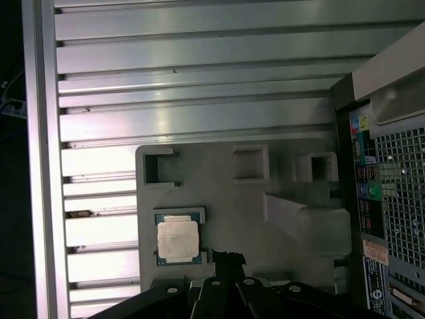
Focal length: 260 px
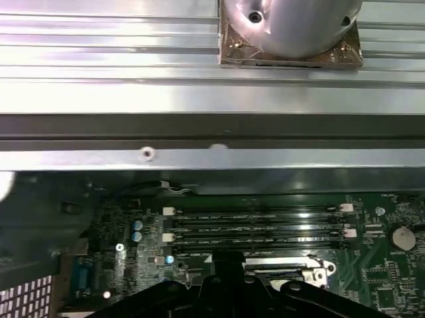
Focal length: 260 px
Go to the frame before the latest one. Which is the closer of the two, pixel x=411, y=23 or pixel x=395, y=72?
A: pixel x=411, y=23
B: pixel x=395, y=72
B: pixel x=395, y=72
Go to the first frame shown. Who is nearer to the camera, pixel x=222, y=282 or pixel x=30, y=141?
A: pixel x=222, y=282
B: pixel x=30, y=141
A: pixel x=222, y=282
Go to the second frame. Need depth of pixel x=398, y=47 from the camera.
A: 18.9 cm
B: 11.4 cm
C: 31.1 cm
C: 31.1 cm
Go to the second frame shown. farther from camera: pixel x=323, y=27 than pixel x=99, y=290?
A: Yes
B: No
A: Yes
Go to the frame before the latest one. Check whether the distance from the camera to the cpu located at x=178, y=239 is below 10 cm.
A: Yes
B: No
B: No
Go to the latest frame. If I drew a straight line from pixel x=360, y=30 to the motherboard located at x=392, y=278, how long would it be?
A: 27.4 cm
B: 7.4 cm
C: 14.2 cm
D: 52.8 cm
A: 27.4 cm
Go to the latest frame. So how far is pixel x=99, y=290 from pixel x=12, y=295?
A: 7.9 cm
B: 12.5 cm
A: 7.9 cm
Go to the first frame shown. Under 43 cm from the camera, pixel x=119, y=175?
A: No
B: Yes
B: Yes
